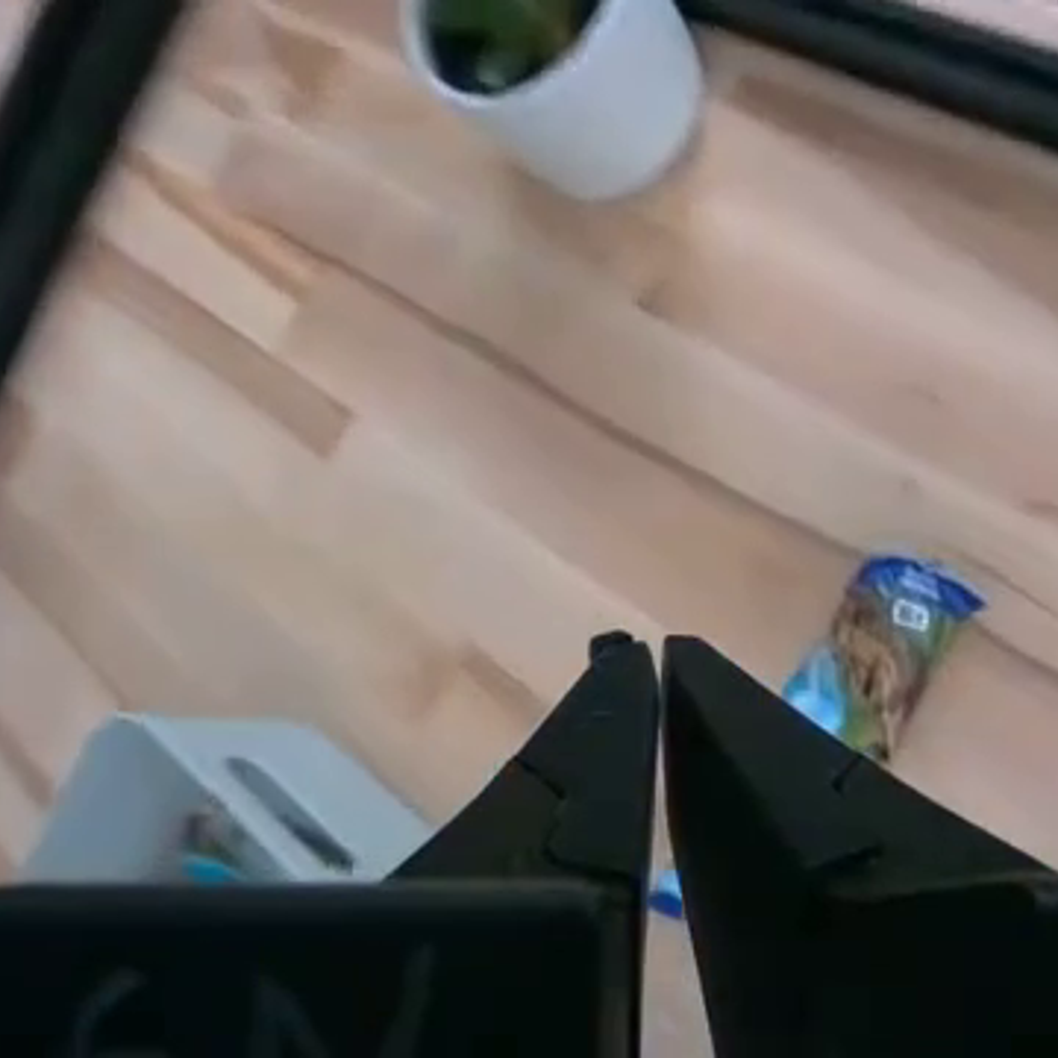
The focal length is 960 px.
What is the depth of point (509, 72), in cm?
28.3
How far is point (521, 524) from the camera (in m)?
0.344
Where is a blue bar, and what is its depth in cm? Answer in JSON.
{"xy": [883, 653], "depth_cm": 26.7}
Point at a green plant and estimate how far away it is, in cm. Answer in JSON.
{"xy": [542, 60], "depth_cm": 28.1}
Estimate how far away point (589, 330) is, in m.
0.341
